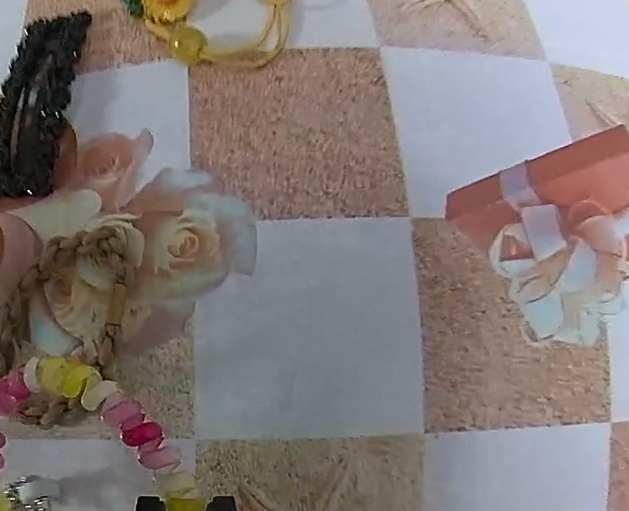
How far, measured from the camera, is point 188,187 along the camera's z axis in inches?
6.51

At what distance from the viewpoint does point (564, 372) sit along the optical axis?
0.156 metres

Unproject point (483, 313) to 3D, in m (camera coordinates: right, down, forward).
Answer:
(0.052, 0.015, 0.159)

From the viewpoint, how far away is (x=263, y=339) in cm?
15.4

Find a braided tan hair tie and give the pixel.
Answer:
(64, 281)

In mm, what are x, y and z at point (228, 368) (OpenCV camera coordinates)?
(-24, 32, 151)

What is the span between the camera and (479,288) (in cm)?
16.1

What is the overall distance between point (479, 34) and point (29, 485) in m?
0.222

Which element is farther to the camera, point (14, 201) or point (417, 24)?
point (417, 24)

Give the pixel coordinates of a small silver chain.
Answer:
(38,510)

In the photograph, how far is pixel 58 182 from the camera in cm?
16.4

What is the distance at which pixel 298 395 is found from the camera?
0.150 m

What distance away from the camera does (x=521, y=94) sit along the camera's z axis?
0.182 meters

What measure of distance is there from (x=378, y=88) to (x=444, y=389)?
0.323 feet

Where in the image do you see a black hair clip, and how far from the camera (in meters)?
[33, 105], 0.164 meters

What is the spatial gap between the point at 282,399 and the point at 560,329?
0.091 meters

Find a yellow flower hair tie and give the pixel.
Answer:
(213,13)

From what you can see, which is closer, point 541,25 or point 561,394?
point 561,394

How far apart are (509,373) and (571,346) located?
0.025 metres

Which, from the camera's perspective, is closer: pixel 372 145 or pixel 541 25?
pixel 372 145

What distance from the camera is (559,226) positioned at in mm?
169
